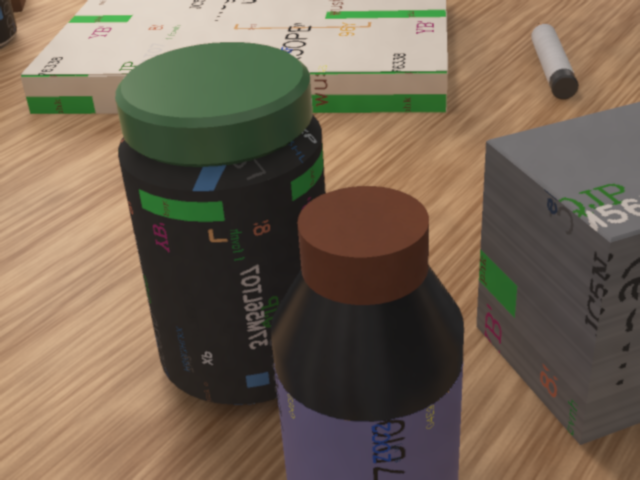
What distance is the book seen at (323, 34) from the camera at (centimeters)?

50.8

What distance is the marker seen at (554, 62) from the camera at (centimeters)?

48.2

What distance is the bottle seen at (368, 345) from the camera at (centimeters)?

20.4

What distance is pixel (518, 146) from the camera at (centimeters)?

27.8

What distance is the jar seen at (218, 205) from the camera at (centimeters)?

25.0

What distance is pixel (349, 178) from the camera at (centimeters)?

42.0

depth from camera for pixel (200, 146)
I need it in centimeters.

24.3

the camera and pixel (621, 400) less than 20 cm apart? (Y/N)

N.

